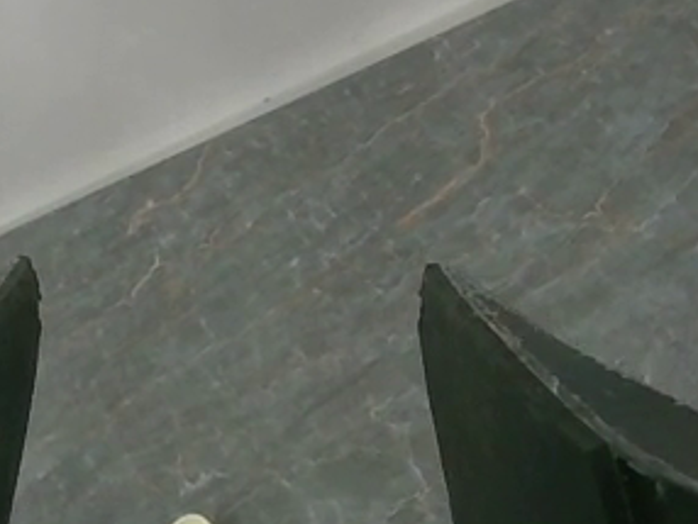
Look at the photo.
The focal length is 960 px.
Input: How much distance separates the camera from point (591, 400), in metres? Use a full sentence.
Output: The distance between the lens and point (591, 400) is 0.096 m.
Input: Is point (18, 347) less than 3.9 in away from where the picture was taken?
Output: Nope.
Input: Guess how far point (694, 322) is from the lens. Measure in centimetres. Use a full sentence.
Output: Point (694, 322) lies at roughly 57.7 cm from the camera.
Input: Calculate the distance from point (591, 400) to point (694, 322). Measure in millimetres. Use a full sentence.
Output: A straight line from point (591, 400) to point (694, 322) would be 511 mm long.
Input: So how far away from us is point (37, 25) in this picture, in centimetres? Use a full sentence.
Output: Seen from the camera, point (37, 25) lies at a depth of 71.6 cm.
